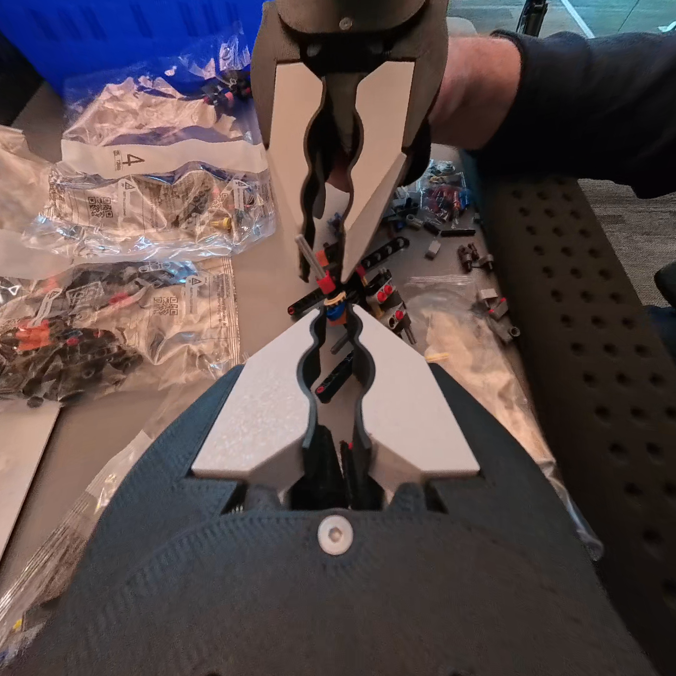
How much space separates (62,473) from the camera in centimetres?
17.6

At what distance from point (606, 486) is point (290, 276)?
0.250 m

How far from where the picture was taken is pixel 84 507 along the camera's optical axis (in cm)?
16.3

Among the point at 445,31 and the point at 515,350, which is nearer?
the point at 445,31

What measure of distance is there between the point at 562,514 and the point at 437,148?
36.4cm

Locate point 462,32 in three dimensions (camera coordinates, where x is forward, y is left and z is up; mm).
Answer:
(388, -170, 418)

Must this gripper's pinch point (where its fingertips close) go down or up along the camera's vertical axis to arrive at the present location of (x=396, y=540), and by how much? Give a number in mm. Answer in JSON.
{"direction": "down", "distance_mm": 50}

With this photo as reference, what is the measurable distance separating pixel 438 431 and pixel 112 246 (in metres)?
0.283

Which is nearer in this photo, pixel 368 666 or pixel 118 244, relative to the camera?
pixel 368 666

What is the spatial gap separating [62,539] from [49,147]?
382 millimetres

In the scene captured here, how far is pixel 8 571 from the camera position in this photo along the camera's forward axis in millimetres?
156

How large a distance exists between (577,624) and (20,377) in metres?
0.278

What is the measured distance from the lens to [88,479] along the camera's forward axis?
175mm

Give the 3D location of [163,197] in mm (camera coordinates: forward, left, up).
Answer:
(257, 159, 127)

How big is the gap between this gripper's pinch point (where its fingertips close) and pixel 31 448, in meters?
0.213

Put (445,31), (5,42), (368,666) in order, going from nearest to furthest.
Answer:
1. (368,666)
2. (445,31)
3. (5,42)

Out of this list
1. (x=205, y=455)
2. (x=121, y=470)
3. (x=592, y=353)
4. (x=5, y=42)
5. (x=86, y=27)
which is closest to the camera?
(x=205, y=455)

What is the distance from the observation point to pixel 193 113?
11.67 inches

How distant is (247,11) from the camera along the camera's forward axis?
0.289 meters

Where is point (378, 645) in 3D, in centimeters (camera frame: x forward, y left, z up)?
(3.8, -0.5, -4.1)

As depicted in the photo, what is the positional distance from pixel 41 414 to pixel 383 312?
233 millimetres

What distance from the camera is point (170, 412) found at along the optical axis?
188 mm

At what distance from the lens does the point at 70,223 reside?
23.1 cm

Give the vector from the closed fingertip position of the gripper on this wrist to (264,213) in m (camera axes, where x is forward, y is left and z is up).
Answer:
(0.110, 0.068, 0.099)

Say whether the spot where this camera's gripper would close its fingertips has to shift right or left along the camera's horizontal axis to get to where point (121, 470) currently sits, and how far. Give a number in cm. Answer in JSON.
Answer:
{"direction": "left", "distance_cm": 13.0}

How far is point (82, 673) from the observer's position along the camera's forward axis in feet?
0.118
